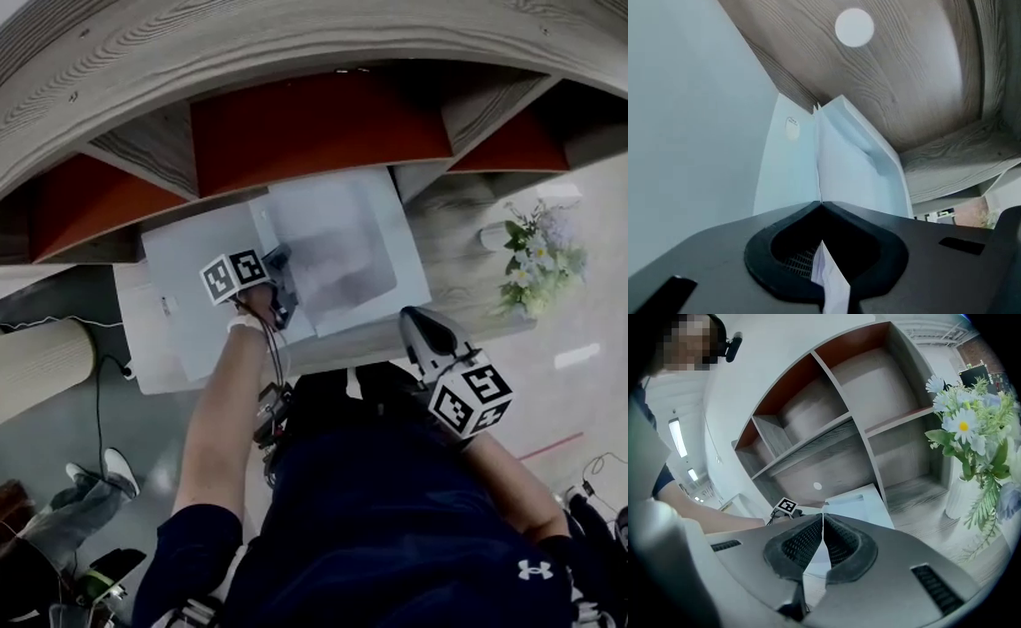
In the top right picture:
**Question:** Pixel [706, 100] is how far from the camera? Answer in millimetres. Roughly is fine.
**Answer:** 62 millimeters

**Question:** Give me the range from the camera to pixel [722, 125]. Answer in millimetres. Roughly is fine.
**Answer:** 75 millimeters

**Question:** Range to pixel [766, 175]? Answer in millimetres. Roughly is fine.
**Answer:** 112 millimeters

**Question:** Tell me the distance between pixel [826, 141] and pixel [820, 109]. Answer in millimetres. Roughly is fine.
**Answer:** 45 millimeters

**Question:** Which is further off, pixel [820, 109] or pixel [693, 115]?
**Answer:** pixel [820, 109]

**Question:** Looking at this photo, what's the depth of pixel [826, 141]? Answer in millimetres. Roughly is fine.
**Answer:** 172 millimeters

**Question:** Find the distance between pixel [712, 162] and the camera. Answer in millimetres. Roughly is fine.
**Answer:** 67 millimeters

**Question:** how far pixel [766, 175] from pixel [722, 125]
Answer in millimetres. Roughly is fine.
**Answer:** 55 millimeters

